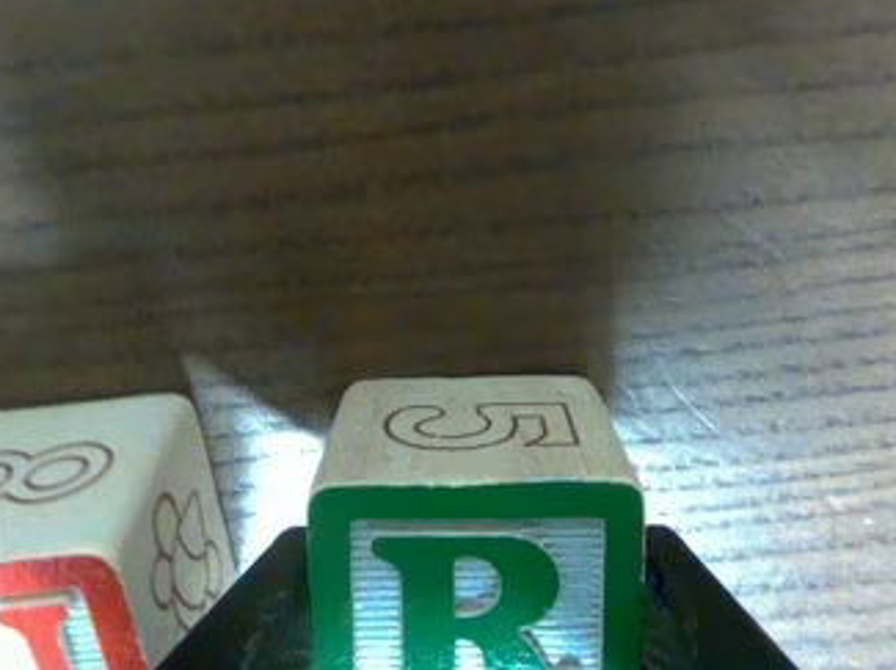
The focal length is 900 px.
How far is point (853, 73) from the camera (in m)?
0.10
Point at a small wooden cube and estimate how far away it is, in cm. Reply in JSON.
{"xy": [475, 508], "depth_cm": 7.7}
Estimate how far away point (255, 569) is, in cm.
8.4
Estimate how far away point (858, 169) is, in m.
0.10
